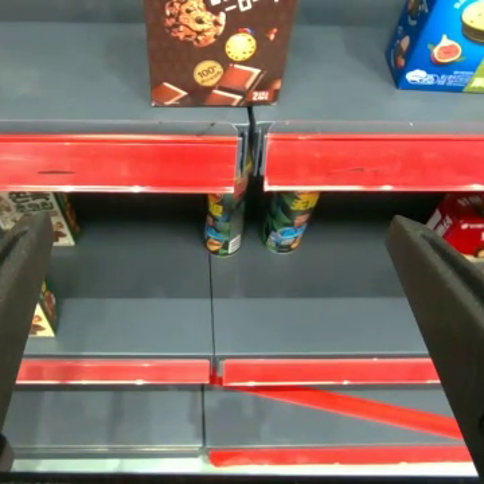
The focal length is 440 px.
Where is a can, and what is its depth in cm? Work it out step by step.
Position in the image: (291, 207)
Edges: (267, 212), (307, 226)
Apparent span = sqrt((307 - 267)**2 + (226 - 212)**2) = 42 px
Physical span ~ 6.1 cm
Depth = focal length * physical span / apparent span = 440 * 6.1 / 42 = 63.9 cm
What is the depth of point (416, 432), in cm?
87.5
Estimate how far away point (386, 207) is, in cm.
74.6
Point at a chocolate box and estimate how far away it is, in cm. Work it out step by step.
Position in the image: (218, 39)
Edges: (148, 53), (287, 53)
Apparent span = 287 - 148 = 139 px
Physical span ~ 9.0 cm
Depth = focal length * physical span / apparent span = 440 * 9.0 / 139 = 28.5 cm
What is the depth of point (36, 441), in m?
0.879
